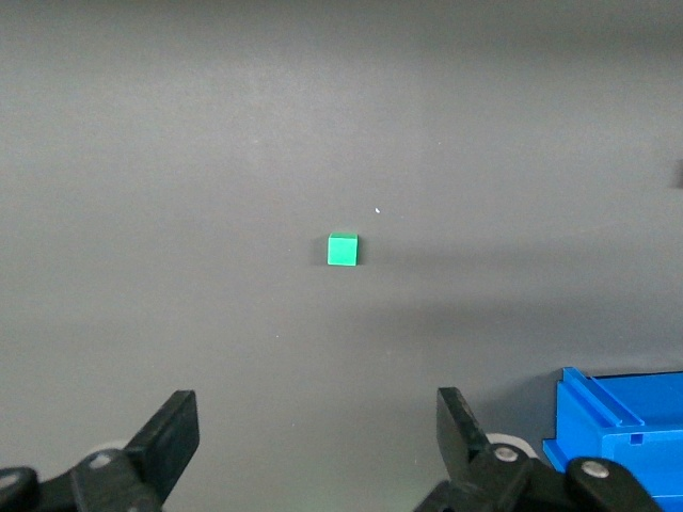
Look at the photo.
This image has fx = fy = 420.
The green cube is roughly 4.0 centimeters across.
From where the picture was taken, the green cube is about 52.4 centimeters away.
The camera depth at the bin is 45.1 centimeters.
